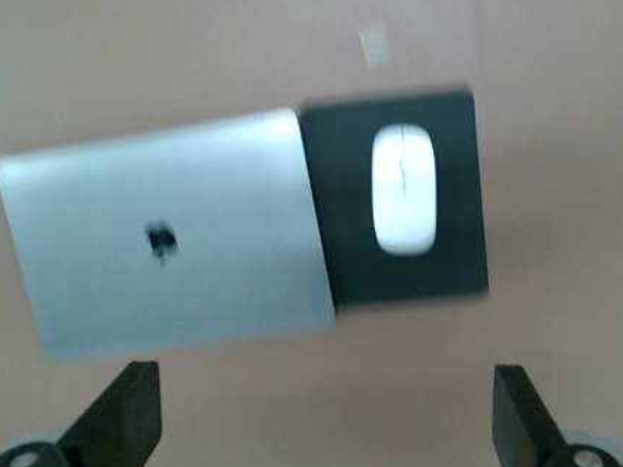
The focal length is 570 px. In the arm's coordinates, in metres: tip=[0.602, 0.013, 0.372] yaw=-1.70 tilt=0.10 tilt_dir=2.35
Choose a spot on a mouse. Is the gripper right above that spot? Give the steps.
Mouse: at (403, 146)
Spot straight below the gripper: (378, 162)
Gap right in the image ~ 0.024 m
Gap up in the image ~ 0.015 m
Image right, in the arm's axes = (cos(yaw), sin(yaw)) = (cos(-1.70), sin(-1.70)) = (-0.129, -0.992)
Image up, in the arm's axes = (-sin(yaw), cos(yaw)) = (0.992, -0.129)
Move = gap right * image right + gap up * image up = 0.024 * (-0.129, -0.992) + 0.015 * (0.992, -0.129) = (0.012, -0.026) m
Goal = tip + move = (0.602, 0.013) + (0.012, -0.026) = (0.614, -0.013) m
Distance to move = sqrt(0.012**2 + (-0.026)**2) = 0.029 m
Lined up (within 0.02 m)? 0.029 >= 0.02, so no
